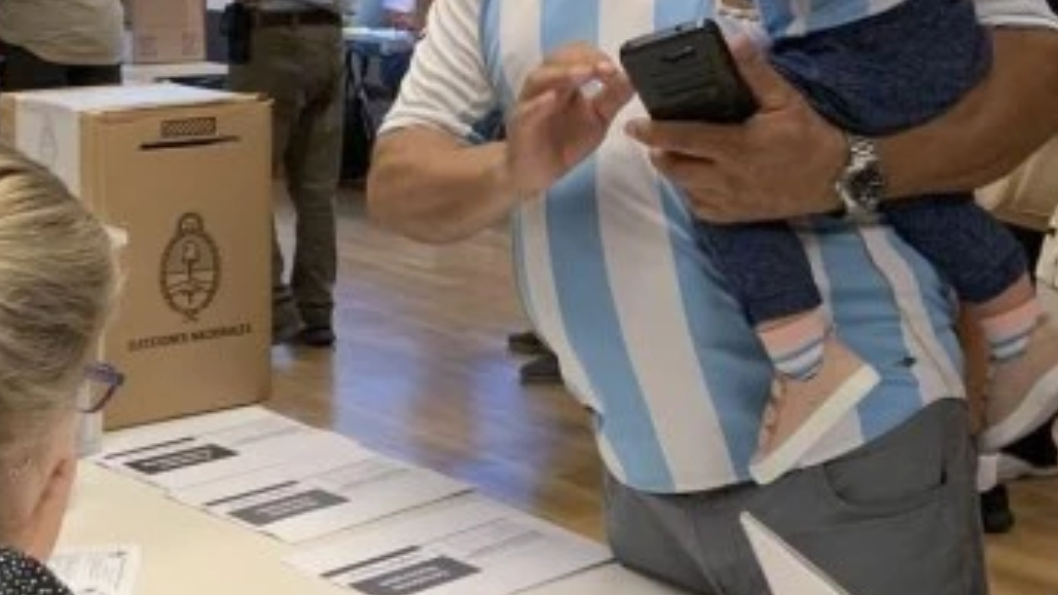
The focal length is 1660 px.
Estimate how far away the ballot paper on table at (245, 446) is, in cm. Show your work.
Edge pixels: (94, 461), (363, 455)
True size ≈ 31.7 cm
Apparent size = √((363 − 94)² + (461 − 455)²) = 269 px
Depth = focal length × true size / apparent size = 1660 × 31.7 / 269 = 195.6 cm
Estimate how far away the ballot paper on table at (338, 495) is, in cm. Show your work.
Edge pixels: (208, 509), (469, 489)
True size ≈ 28.1 cm
Apparent size = √((469 − 208)² + (509 − 489)²) = 262 px
Depth = focal length × true size / apparent size = 1660 × 28.1 / 262 = 178.0 cm
